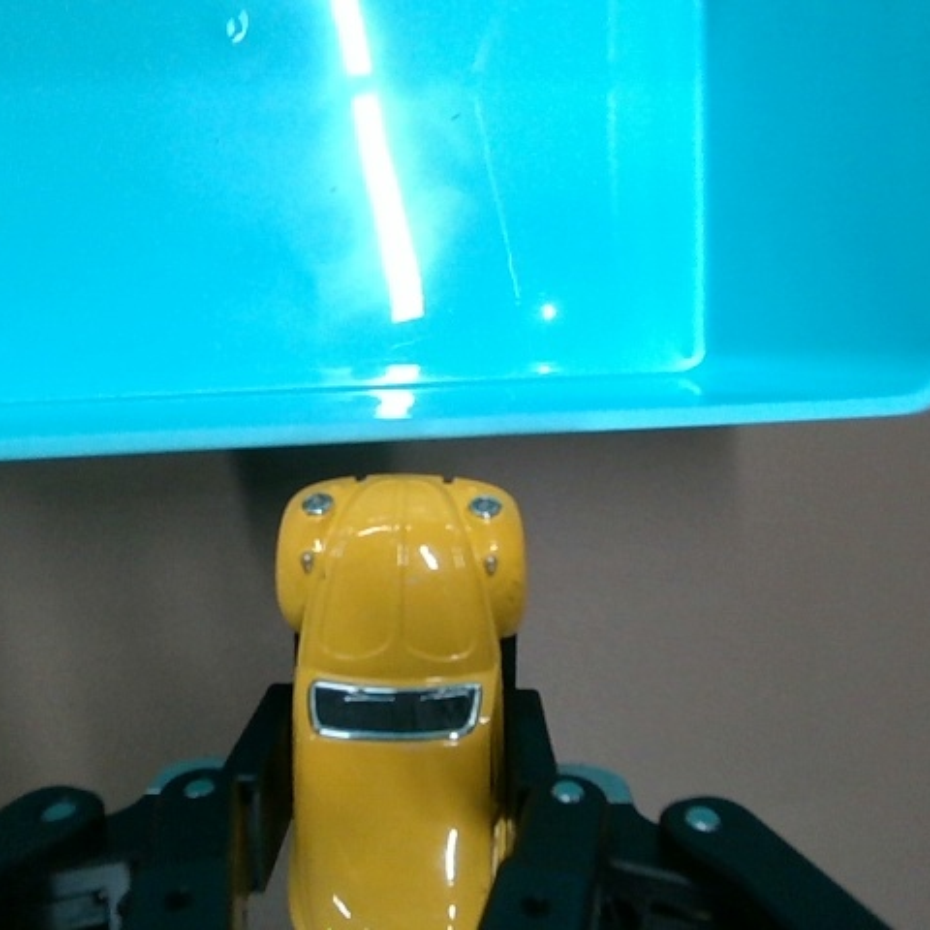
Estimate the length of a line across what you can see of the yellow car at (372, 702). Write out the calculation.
Physical span ≈ 3.8 cm
Endpoints: (293, 702), (502, 702)
Apparent span = 502 - 293 = 209 px
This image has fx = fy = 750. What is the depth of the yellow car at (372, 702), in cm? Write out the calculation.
Depth = focal length * physical span / apparent span = 750 * 3.8 / 209 = 13.6 cm
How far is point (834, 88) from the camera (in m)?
0.191
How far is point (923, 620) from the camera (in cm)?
28.4
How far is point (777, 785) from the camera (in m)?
0.284
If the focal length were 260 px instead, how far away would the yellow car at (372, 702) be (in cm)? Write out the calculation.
Depth = focal length * physical span / apparent span = 260 * 3.8 / 209 = 4.7 cm
